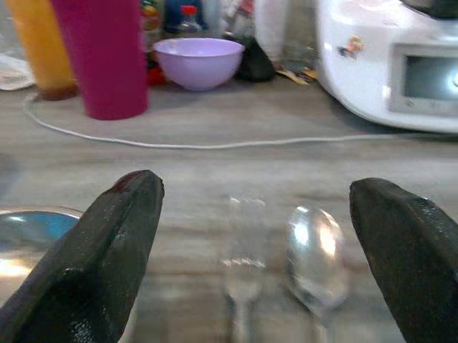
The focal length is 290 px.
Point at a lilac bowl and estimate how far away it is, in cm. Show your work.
Pixel: (197, 63)
Edges: (159, 64), (239, 64)
Apparent size = 239 - 159 = 80 px
Real size ≈ 12.1 cm
Distance from the camera = focal length × real size / apparent size = 290 × 12.1 / 80 = 43.9 cm
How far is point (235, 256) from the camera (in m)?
0.19
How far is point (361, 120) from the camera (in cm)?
38.3
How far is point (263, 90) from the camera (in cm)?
47.7
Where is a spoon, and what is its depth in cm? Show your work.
Pixel: (317, 275)
Edges: (286, 274), (348, 274)
Apparent size = 348 - 286 = 62 px
Real size ≈ 3.5 cm
Distance from the camera = focal length × real size / apparent size = 290 × 3.5 / 62 = 16.4 cm
